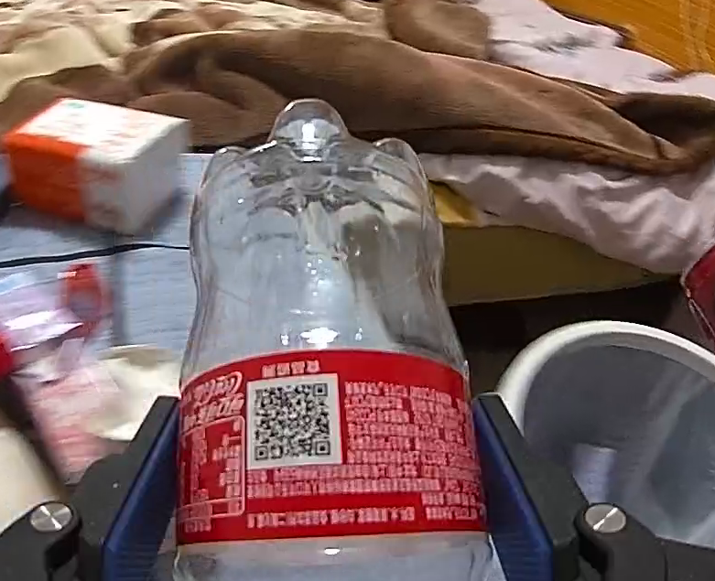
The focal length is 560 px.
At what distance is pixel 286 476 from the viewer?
8.8 centimetres

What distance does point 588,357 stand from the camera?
0.383m

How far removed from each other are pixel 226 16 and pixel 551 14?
1.017m

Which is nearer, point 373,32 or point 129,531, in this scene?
point 129,531

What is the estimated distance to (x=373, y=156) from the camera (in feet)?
0.422

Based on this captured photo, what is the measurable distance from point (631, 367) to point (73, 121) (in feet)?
1.551

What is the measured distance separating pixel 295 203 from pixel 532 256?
2.428 feet

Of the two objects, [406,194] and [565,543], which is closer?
[565,543]

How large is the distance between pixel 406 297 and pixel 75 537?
0.244 feet

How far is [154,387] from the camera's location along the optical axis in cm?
20.1

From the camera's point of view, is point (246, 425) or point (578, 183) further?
point (578, 183)

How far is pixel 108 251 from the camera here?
0.378 m

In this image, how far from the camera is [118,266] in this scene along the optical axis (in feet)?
1.209

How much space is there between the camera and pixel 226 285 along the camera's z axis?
11.1 centimetres

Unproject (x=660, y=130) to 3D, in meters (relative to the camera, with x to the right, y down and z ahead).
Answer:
(0.534, -0.271, 0.855)

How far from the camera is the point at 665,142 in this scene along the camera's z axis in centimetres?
83.7

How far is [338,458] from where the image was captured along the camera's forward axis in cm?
8.9

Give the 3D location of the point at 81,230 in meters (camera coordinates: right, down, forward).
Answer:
(-0.211, -0.045, 0.394)

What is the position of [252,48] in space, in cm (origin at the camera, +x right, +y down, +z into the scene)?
(-14.5, -33.9, 72.9)

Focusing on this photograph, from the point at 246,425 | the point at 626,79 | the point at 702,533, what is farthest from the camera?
the point at 626,79

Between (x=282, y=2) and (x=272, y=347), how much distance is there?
1643mm

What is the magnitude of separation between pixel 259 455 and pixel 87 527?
3.1cm

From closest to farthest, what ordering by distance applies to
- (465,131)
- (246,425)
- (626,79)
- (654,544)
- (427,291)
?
(654,544), (246,425), (427,291), (465,131), (626,79)
